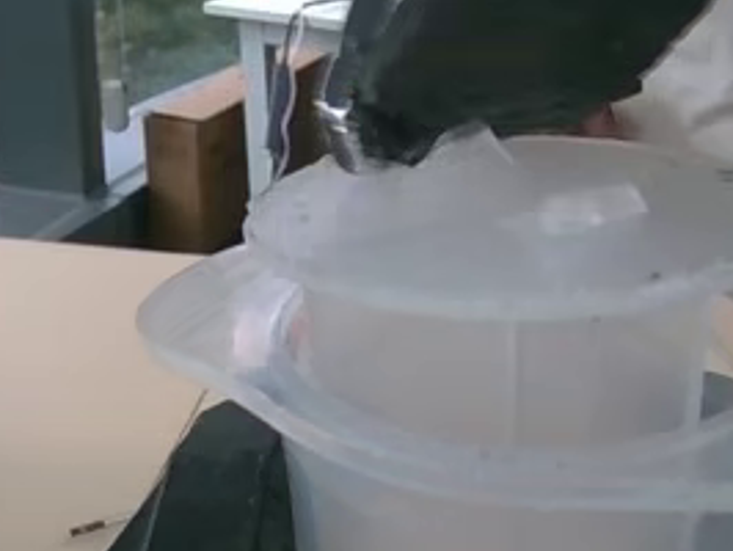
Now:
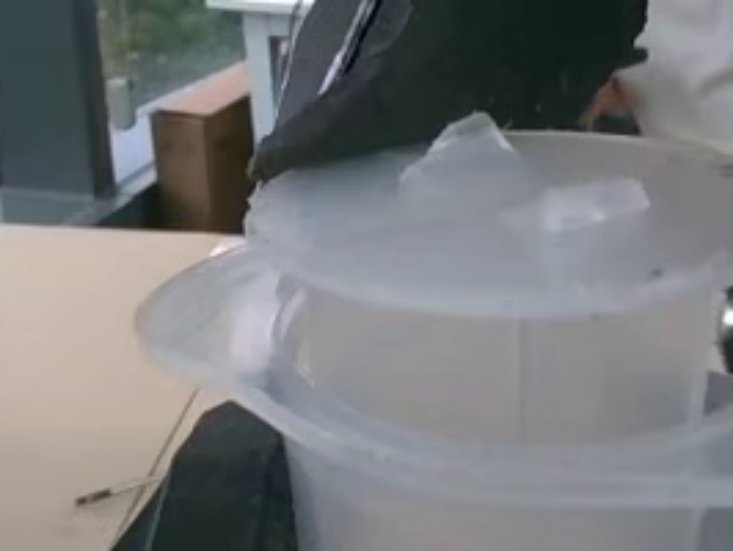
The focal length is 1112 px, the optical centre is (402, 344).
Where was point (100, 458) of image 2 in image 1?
[95, 489]
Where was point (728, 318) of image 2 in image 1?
moved
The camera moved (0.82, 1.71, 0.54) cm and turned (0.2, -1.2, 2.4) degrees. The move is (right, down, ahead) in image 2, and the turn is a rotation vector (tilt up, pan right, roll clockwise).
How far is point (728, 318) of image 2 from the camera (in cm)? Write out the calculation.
Match in image 1: it moved, so can't triangulate
Estimated depth ≈ 5.9 cm
